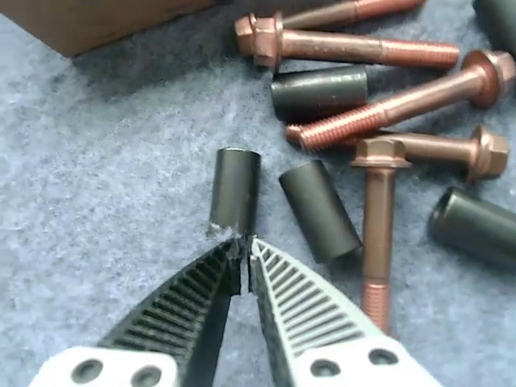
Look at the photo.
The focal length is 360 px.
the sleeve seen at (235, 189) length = 29 millimetres
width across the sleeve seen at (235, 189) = 17 millimetres
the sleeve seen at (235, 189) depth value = 132 millimetres
